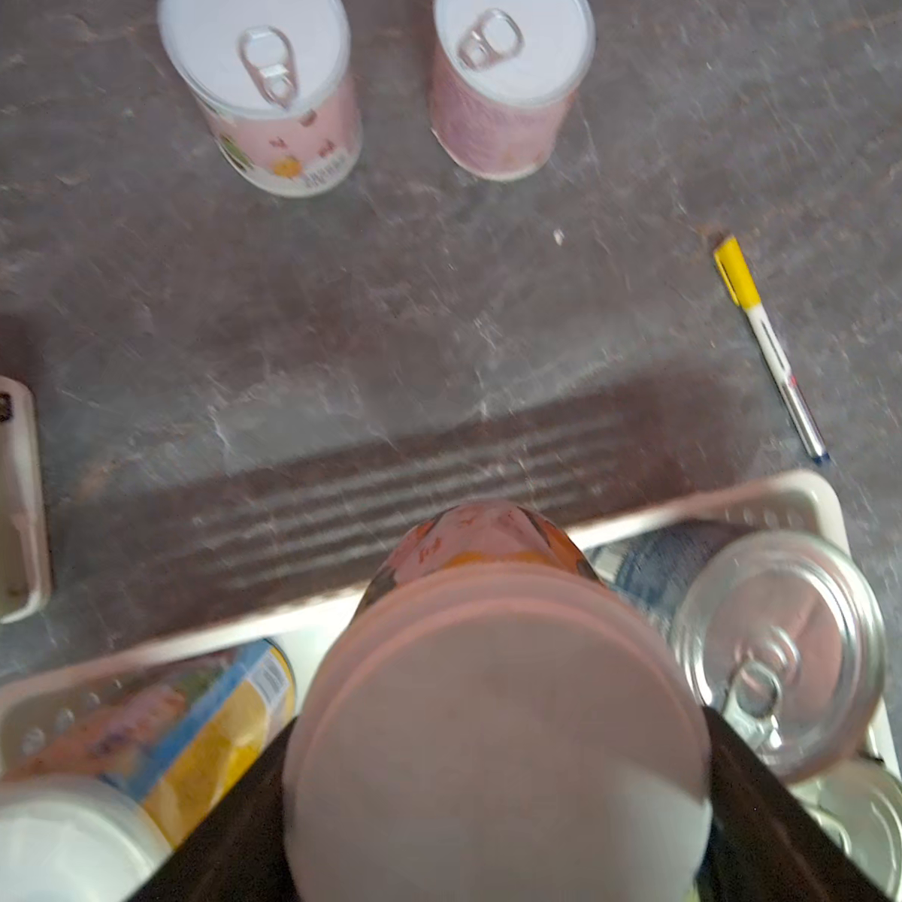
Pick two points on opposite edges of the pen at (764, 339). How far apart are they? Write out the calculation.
True size ≈ 14.2 cm
Edge pixels: (722, 242), (818, 464)
Apparent size = √((818 − 722)² + (464 − 242)²) = 242 px
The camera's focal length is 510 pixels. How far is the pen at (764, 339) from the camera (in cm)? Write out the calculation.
Distance from the camera = focal length × true size / apparent size = 510 × 14.2 / 242 = 29.9 cm
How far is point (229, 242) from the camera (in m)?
0.266
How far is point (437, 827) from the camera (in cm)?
7.0
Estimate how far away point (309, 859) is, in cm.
7.0
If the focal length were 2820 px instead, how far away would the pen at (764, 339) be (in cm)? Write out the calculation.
Distance from the camera = focal length × true size / apparent size = 2820 × 14.2 / 242 = 165.5 cm
